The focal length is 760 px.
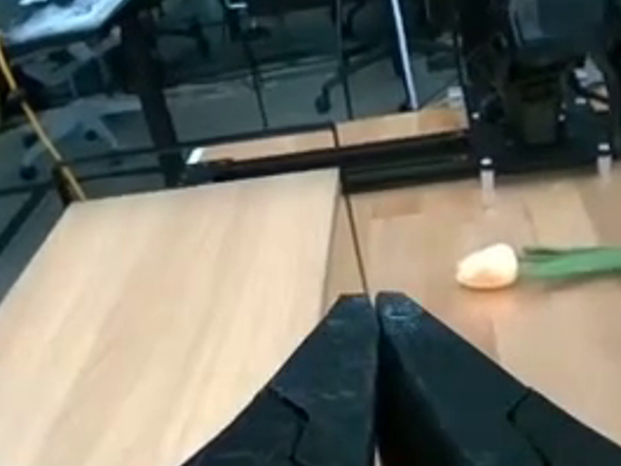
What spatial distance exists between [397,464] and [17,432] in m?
0.303

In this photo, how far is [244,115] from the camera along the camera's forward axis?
2952mm

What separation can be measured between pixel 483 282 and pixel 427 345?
53.3 cm

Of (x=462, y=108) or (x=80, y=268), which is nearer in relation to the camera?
(x=80, y=268)

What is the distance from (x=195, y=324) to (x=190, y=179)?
1.544ft

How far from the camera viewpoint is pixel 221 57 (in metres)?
3.342

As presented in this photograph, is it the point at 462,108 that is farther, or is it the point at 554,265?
the point at 462,108

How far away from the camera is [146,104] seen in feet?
7.313

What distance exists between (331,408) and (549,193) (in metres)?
0.669

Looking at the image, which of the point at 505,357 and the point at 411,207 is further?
the point at 411,207

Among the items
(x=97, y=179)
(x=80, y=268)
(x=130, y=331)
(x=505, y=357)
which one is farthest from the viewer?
(x=97, y=179)

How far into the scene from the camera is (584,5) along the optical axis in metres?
0.462

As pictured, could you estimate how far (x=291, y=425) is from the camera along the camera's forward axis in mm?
69

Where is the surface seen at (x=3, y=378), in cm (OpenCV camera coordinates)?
(-15.7, 7.4, 38.2)

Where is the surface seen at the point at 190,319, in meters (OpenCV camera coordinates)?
(-0.062, 0.045, 0.393)

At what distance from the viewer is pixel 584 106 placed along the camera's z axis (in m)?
0.745

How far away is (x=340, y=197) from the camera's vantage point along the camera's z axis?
1.594ft

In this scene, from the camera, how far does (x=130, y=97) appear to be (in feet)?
10.241

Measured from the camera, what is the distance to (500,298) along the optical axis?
591 millimetres

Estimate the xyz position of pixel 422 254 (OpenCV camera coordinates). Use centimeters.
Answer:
(9.6, 1.8, 65.8)

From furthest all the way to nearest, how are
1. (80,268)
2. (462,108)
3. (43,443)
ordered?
(462,108) → (80,268) → (43,443)

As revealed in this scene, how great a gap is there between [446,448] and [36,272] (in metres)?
0.437

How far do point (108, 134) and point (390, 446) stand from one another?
301.9 cm
